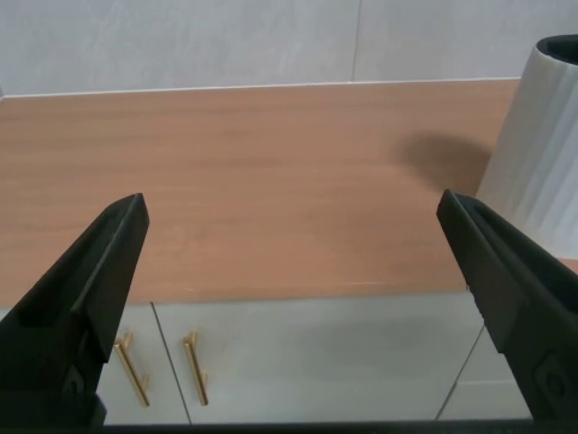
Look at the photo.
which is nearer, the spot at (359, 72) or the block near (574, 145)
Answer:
block near (574, 145)
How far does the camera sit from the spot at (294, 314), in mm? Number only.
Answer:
426
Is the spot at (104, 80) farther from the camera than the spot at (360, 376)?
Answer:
Yes
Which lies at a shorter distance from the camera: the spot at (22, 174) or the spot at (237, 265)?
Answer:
spot at (237, 265)
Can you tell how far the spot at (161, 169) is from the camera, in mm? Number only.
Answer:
580
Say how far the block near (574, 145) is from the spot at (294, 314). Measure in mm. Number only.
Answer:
318
